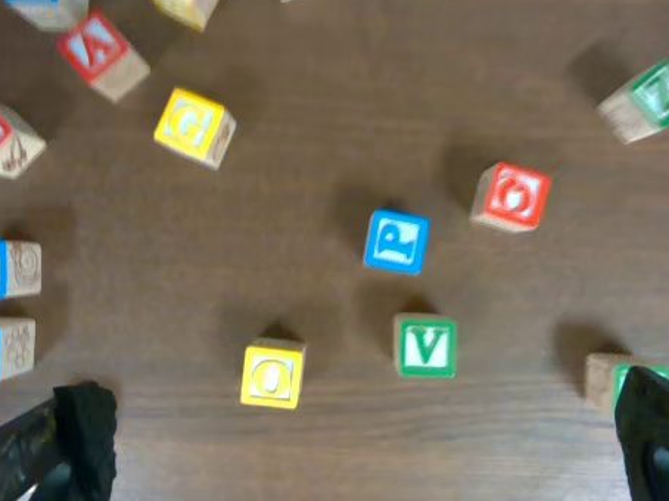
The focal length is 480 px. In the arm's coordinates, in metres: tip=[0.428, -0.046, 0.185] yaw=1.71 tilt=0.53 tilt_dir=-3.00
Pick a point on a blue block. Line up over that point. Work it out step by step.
Blue block: at (394, 242)
Going straight down, the gripper lands at: (349, 317)
Gap right in the picture ≈ 0.024 m
Gap up in the picture ≈ 0.043 m
Picture right, in the arm's axes = (cos(yaw), sin(yaw)) = (cos(1.71), sin(1.71)) = (-0.139, 0.990)
Picture up, in the arm's axes = (-sin(yaw), cos(yaw)) = (-0.990, -0.139)
Move = gap right × picture right + gap up × picture up = 0.024 × (-0.139, 0.990) + 0.043 × (-0.990, -0.139) = (-0.046, 0.018) m
New position = tip + move = (0.428, -0.046) + (-0.046, 0.018) = (0.382, -0.028) m
Length of the move = √((-0.046)² + 0.018²) = 0.049 m
Lined up already (within 0.02 m)? 0.049 ≥ 0.02, so no
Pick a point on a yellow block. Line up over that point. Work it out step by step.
Yellow block: at (271, 375)
Going straight down, the gripper lands at: (349, 317)
Gap right in the picture ≈ -0.041 m
Gap up in the picture ≈ -0.029 m
Picture right, in the arm's axes = (cos(yaw), sin(yaw)) = (cos(1.71), sin(1.71)) = (-0.139, 0.990)
Picture up, in the arm's axes = (-sin(yaw), cos(yaw)) = (-0.990, -0.139)
Move = gap right × picture right + gap up × picture up = -0.041 × (-0.139, 0.990) + (-0.029) × (-0.990, -0.139) = (0.034, -0.037) m
New position = tip + move = (0.428, -0.046) + (0.034, -0.037) = (0.462, -0.083) m
Length of the move = √(0.034² + (-0.037)²) = 0.050 m
Lined up already (within 0.02 m)? 0.050 ≥ 0.02, so no
